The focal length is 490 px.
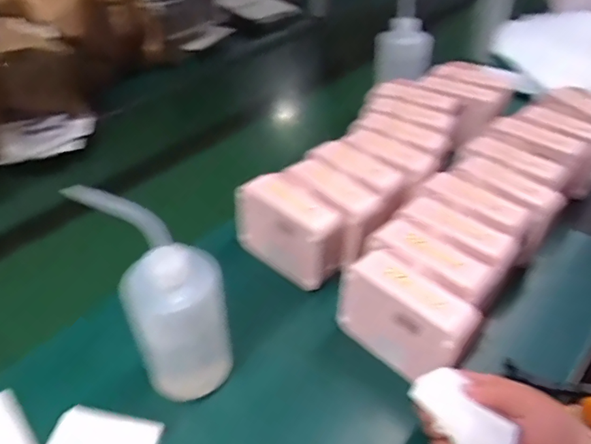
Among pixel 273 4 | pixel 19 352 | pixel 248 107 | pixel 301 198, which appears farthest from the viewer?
pixel 248 107

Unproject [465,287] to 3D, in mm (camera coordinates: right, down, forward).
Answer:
(161, 62, 466)

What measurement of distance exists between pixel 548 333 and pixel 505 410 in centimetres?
17.7

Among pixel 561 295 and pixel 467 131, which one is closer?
pixel 561 295

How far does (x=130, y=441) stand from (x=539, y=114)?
64.9 cm

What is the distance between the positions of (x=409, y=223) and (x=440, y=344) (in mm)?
140

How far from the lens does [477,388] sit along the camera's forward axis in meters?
0.398

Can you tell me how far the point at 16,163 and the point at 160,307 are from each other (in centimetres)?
52.1

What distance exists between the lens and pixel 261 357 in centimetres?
52.2

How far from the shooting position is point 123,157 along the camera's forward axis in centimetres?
88.0

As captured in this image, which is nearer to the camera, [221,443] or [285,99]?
[221,443]

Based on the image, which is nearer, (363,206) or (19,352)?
(363,206)

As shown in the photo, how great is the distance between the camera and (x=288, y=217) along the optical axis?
53.9 cm

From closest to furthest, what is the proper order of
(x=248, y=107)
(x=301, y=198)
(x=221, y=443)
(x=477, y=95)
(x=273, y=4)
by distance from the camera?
1. (x=221, y=443)
2. (x=301, y=198)
3. (x=477, y=95)
4. (x=273, y=4)
5. (x=248, y=107)

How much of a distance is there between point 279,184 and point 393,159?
152 mm

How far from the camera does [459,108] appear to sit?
0.735m

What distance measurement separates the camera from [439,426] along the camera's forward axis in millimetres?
386

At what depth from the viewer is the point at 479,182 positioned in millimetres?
582

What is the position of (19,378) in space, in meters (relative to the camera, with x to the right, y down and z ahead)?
(-0.280, 0.159, 0.492)

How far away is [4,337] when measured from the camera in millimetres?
636

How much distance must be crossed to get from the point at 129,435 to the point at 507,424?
321 millimetres

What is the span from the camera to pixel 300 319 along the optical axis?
550 millimetres

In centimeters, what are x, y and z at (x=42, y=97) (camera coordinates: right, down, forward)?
(-46.7, -22.9, 90.4)
